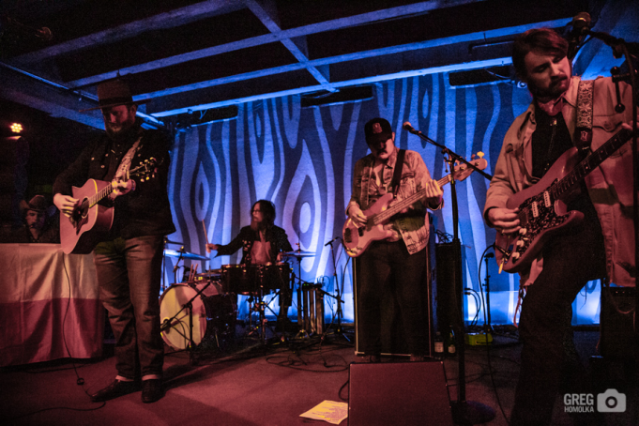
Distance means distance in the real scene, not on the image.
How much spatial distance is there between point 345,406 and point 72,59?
6.81 meters

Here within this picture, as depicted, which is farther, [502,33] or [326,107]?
[326,107]

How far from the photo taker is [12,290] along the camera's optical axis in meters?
3.67

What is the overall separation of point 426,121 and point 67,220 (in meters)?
5.66

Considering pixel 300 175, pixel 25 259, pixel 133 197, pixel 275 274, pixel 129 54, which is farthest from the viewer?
pixel 300 175

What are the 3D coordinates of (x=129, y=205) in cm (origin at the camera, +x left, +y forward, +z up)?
(148, 292, 6)

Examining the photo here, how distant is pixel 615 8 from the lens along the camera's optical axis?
4172mm

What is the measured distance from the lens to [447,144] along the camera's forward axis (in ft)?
21.4

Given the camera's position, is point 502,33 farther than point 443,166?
No

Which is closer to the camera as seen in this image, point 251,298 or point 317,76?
point 251,298

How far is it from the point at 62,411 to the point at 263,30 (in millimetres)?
4697

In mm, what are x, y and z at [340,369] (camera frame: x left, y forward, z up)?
(-201, 3635, -1520)

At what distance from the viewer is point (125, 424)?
2.34m

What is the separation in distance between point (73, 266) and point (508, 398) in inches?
170

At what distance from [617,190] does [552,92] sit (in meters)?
0.55

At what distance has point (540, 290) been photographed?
161cm

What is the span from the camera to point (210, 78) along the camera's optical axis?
6.23m

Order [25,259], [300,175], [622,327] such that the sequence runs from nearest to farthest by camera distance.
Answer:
1. [622,327]
2. [25,259]
3. [300,175]

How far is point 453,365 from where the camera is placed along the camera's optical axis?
372 cm

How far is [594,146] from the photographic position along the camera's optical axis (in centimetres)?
160

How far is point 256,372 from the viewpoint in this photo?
11.8 feet

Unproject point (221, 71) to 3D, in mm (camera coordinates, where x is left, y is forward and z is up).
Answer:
(1602, 6133, 2319)

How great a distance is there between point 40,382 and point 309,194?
192 inches
